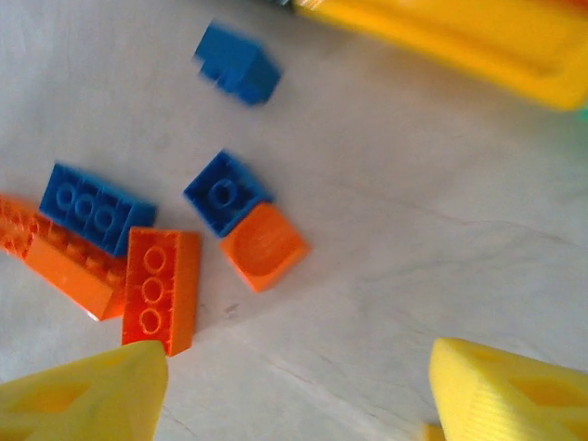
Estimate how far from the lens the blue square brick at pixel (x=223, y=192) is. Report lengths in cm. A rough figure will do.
Estimated at 18 centimetres.

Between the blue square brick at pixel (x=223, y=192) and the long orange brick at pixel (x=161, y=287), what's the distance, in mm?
I'd say 59 millimetres.

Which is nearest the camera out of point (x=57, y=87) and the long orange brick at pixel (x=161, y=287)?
That's the long orange brick at pixel (x=161, y=287).

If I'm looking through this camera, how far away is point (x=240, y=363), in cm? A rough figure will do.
The depth is 20 centimetres.

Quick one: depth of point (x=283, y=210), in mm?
192 millimetres, roughly.

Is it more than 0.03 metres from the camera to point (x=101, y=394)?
yes

